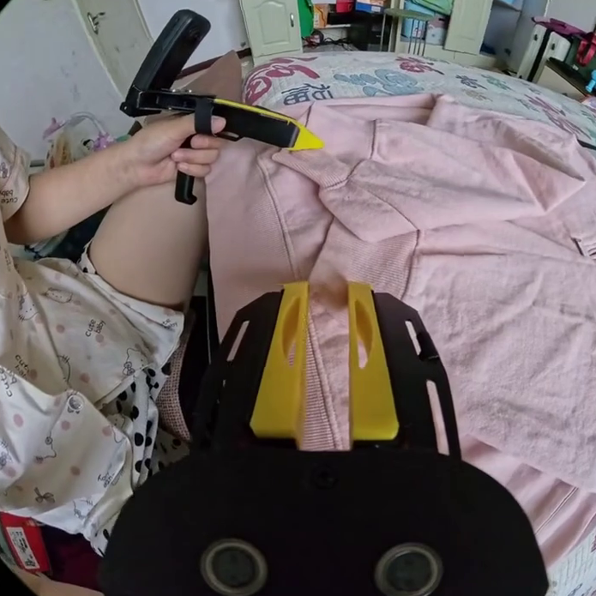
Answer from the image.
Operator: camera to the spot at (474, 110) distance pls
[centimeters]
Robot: 38.6
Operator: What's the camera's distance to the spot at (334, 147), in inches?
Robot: 14.1
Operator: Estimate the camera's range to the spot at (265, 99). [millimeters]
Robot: 541
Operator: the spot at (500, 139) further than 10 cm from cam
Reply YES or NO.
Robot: YES.
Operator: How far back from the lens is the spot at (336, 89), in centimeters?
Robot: 50.0
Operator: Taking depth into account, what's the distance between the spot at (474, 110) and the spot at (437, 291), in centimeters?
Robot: 54.1
